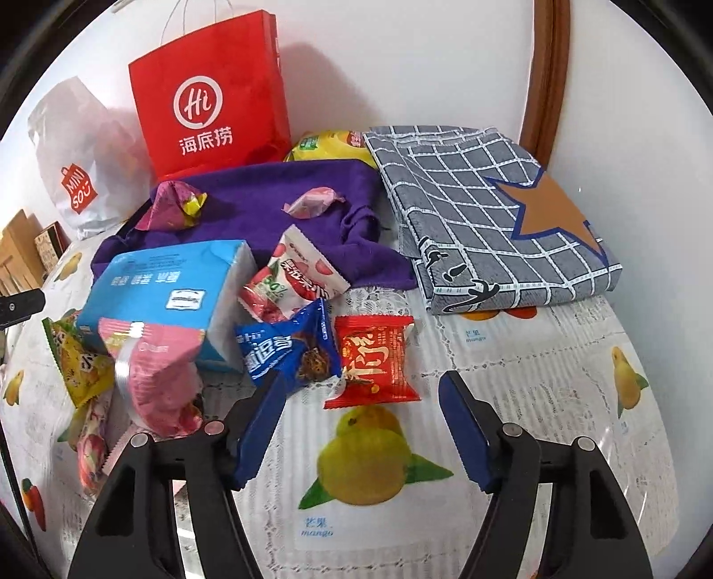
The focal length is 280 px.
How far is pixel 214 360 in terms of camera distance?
0.155 m

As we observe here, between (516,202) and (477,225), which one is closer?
(477,225)

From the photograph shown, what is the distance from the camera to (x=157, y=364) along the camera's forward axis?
0.109m

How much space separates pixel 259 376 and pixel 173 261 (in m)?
0.107

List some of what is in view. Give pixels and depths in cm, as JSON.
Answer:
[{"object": "blue packet", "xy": [290, 348], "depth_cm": 15.8}, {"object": "red packet", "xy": [374, 361], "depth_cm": 16.0}]

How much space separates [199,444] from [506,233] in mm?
299

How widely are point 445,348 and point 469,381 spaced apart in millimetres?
31

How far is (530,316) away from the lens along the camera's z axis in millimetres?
209

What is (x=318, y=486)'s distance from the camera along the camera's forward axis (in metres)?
0.129

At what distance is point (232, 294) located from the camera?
166 millimetres

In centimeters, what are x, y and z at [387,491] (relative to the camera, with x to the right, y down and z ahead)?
(1.4, 10.5, 12.7)

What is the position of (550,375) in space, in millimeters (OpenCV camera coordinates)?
(146, 56, 172)

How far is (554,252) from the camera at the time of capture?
9.22 inches

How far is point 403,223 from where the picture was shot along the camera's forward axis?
255mm

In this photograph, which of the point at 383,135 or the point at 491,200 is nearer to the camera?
the point at 491,200

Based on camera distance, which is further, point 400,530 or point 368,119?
point 368,119

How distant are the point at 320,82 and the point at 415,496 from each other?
54.5 centimetres

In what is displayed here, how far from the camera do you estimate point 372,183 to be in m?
0.302
